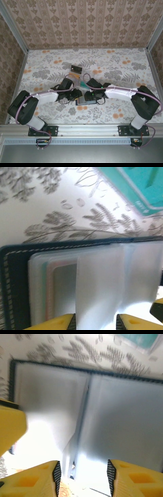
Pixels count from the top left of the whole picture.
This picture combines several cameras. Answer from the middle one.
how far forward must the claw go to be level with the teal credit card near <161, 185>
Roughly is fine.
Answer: 5 centimetres.
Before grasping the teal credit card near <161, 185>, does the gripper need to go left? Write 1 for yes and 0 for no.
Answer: 0
